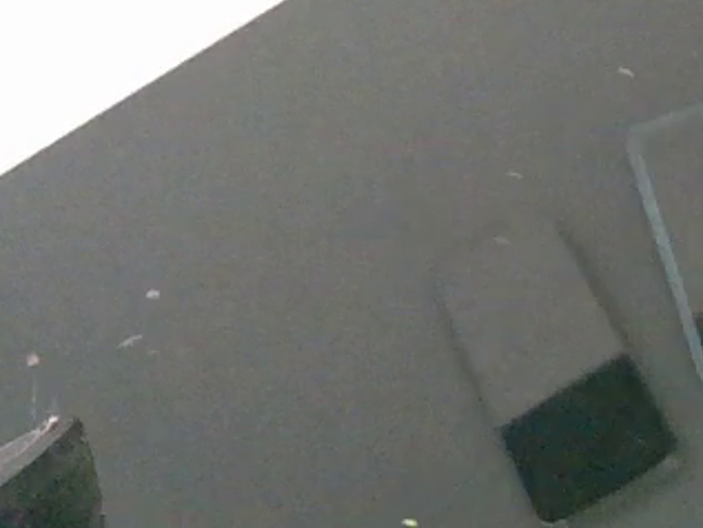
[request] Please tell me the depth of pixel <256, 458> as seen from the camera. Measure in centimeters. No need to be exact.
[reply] 46 cm.
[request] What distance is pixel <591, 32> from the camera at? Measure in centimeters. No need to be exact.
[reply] 49 cm.
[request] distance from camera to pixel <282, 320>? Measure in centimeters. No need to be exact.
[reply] 49 cm.
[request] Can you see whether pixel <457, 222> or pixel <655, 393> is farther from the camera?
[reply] Pixel <457, 222>.
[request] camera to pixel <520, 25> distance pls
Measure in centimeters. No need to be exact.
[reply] 51 cm.
